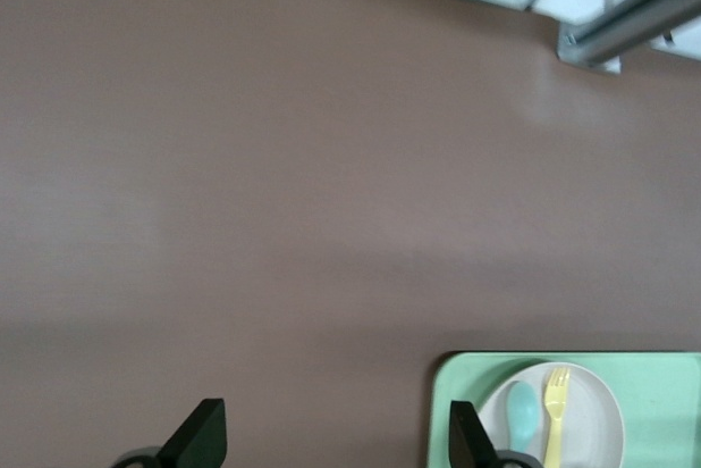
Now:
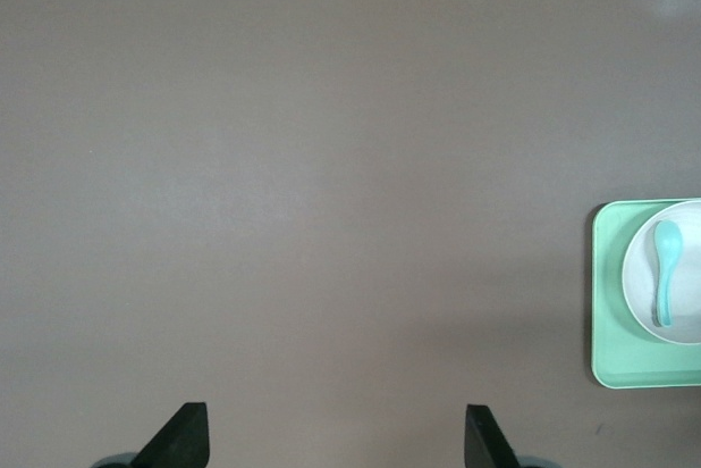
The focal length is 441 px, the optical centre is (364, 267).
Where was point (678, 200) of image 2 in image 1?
[539, 355]
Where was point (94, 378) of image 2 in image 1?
out of view
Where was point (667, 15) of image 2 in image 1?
[544, 121]
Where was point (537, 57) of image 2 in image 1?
[382, 141]
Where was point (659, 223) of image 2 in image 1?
[514, 384]
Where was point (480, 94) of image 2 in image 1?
[296, 180]
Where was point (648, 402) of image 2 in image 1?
out of view
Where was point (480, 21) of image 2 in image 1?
[307, 73]
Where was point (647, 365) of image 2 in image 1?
out of view
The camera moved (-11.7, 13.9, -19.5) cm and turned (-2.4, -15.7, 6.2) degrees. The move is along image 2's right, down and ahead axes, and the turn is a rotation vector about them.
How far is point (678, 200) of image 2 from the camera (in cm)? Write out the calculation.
Same point in image 1: (539, 355)
Lens distortion: small
Without the rotation = (539, 355) rotated by (2.4, 15.7, -6.2) degrees = (708, 319)
Disparity in y = 319 - 200 = 119 px
Pixels from centre = 319 - 267 = 52 px
Depth = (focal length × move down - pixels from centre × move ahead) / disparity = (441 × 13.9 - 52 × (-19.5)) / 119 = (6129.9 - (-1014)) / 119 = 7143.9 / 119 = 60.0 cm
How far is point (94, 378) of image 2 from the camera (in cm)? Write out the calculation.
Same point in image 1: out of view, so can't triangulate
Estimated depth ≈ 62.3 cm
